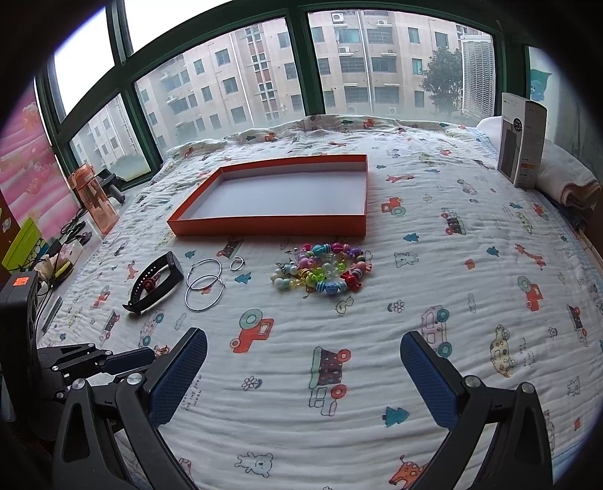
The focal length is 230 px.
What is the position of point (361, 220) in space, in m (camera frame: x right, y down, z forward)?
(0.064, -0.044, 0.243)

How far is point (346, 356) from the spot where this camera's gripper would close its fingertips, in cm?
6.3

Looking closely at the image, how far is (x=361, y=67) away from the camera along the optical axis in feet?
1.476

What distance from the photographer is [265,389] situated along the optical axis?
157 mm

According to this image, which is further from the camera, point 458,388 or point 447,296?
point 447,296

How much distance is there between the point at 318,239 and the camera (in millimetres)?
272

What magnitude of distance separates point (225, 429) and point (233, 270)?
172mm

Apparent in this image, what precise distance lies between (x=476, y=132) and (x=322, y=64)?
1.516ft

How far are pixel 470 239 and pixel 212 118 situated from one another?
754 millimetres

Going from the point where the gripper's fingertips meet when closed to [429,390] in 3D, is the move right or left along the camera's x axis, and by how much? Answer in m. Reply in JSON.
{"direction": "right", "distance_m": 0.049}

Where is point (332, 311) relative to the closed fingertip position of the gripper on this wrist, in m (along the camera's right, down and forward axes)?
(0.025, 0.008, 0.071)

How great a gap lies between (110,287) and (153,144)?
64.0 centimetres

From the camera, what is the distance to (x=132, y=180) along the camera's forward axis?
758 millimetres

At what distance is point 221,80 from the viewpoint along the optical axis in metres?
0.505

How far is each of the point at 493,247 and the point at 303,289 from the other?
23.2cm

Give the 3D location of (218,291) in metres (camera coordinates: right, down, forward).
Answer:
(-0.092, 0.034, 0.239)

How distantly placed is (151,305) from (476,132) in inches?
31.70

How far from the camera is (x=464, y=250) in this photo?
0.708ft

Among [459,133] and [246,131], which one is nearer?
[459,133]

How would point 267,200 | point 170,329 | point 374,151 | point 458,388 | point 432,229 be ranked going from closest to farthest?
point 458,388 → point 170,329 → point 432,229 → point 267,200 → point 374,151

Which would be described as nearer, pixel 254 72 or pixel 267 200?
pixel 267 200

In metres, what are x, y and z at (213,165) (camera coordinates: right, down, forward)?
(-0.235, -0.251, 0.539)

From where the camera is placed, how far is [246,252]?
27.8 centimetres

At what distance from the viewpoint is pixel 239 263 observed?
0.266 meters

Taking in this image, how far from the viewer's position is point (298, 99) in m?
0.546

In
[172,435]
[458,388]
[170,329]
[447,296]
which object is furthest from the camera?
[170,329]

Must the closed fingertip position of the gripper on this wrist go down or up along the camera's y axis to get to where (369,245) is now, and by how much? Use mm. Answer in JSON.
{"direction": "up", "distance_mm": 53}
